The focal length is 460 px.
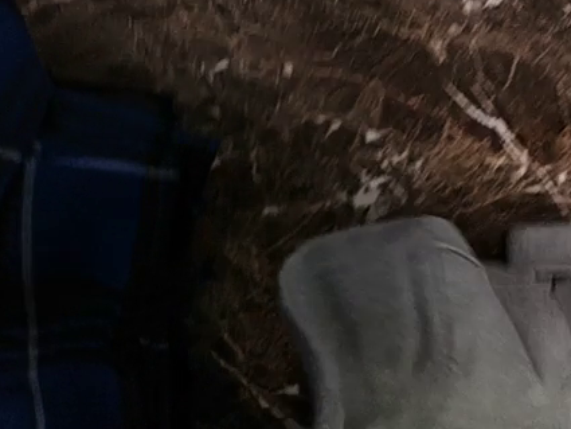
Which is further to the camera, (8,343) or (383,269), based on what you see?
(383,269)

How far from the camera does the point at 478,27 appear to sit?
0.291 meters

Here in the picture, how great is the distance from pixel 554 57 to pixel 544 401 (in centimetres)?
25.6

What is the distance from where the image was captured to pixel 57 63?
0.218 meters

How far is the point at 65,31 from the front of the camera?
22.1cm

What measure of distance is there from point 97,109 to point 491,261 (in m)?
0.235

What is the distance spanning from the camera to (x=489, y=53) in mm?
290

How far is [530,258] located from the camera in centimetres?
26.8

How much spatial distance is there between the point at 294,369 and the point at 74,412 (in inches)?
4.51

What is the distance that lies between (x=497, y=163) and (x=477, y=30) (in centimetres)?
9.8

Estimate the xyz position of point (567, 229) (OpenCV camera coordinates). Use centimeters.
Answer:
(19.8, 1.0, 28.3)

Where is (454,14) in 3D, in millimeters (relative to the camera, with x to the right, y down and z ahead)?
(118, -140, 287)

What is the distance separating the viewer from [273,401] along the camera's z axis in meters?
0.224

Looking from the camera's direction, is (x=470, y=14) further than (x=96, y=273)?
Yes

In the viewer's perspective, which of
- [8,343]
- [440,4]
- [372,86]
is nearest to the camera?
[8,343]

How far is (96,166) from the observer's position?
134mm

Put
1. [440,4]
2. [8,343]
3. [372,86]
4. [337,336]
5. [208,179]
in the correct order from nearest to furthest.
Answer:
[8,343], [337,336], [208,179], [372,86], [440,4]

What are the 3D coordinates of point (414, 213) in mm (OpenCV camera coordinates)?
(74, -1, 257)

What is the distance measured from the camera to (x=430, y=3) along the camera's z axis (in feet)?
0.928

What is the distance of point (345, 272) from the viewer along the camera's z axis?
8.55 inches

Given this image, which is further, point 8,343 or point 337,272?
point 337,272

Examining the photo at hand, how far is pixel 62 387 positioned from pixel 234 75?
176 mm

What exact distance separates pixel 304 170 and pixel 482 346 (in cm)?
13.5
